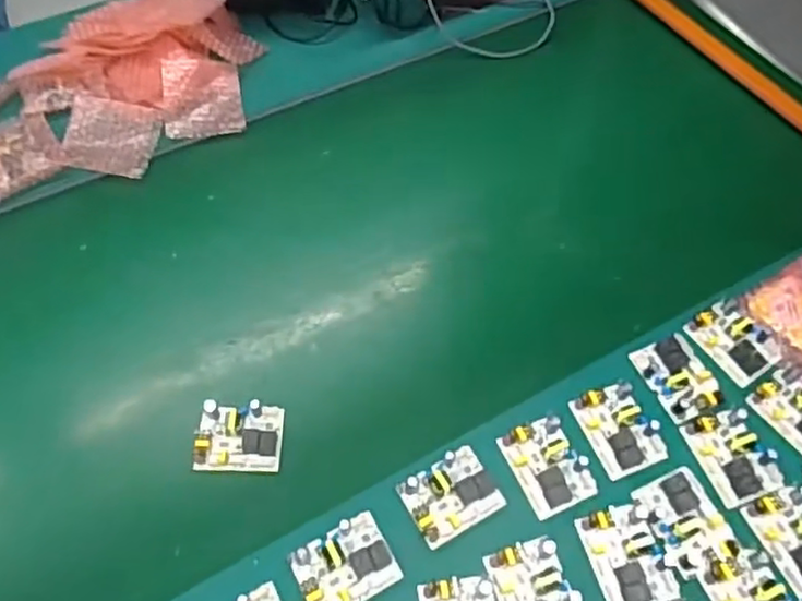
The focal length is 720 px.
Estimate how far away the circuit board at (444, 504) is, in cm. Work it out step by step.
Edge pixels: (412, 519), (486, 472)
Physical size ≈ 7.9 cm
Size in pixels = √((486 - 412)² + (519 - 472)²) = 88 px
Depth = focal length · physical size / size in pixels = 720 · 7.9 / 88 = 64.6 cm
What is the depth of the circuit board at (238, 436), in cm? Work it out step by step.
Edge pixels: (194, 434), (283, 434)
Physical size ≈ 8.6 cm
Size in pixels = 283 - 194 = 89 px
Depth = focal length · physical size / size in pixels = 720 · 8.6 / 89 = 69.6 cm
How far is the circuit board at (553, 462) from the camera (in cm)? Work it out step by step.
Edge pixels: (524, 423), (571, 507)
Physical size ≈ 8.9 cm
Size in pixels = √((571 - 524)² + (507 - 423)²) = 96 px
Depth = focal length · physical size / size in pixels = 720 · 8.9 / 96 = 66.8 cm
